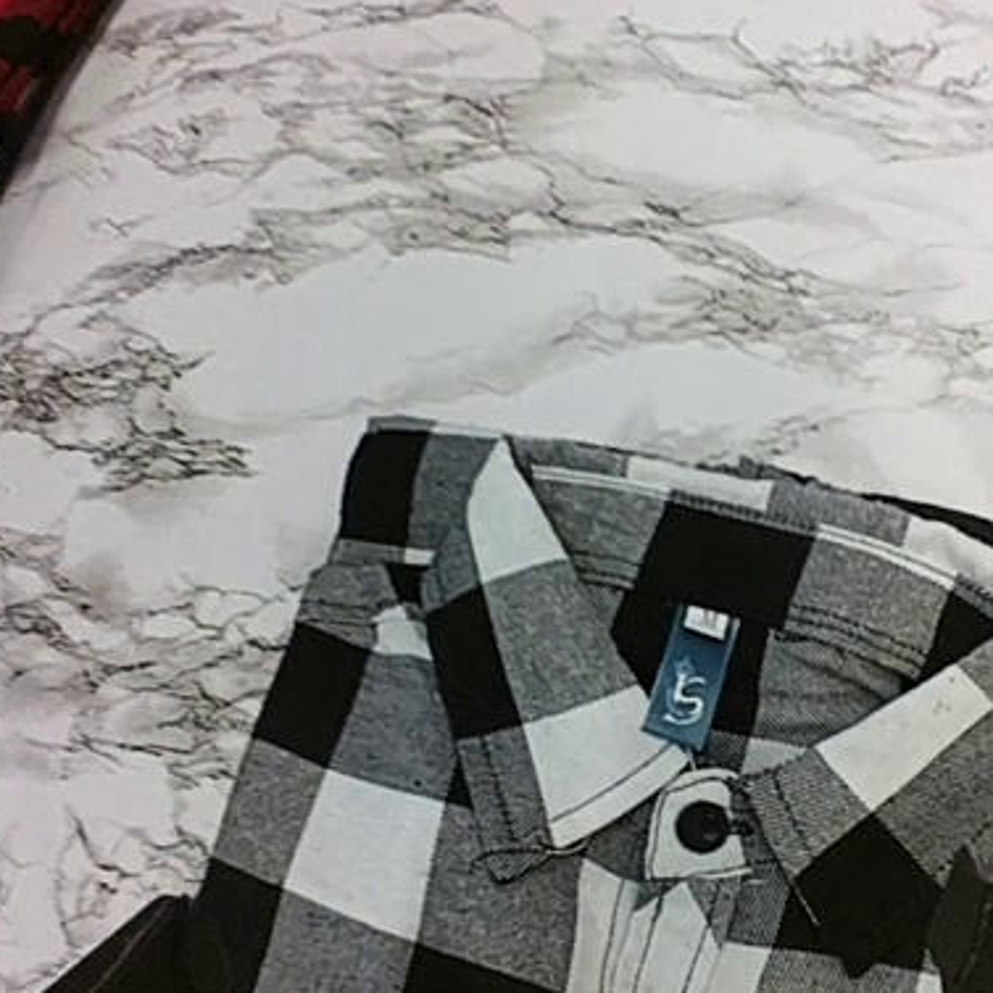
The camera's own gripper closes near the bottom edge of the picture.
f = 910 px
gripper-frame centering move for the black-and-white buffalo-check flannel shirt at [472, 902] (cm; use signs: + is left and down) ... 1.9, 8.4
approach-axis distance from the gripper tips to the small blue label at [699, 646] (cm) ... 11.7
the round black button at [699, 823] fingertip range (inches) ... 4.6
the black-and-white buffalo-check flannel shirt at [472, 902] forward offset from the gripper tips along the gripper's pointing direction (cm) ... 7.4
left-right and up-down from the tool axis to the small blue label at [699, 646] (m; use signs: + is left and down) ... -0.035, 0.041
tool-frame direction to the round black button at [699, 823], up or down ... down
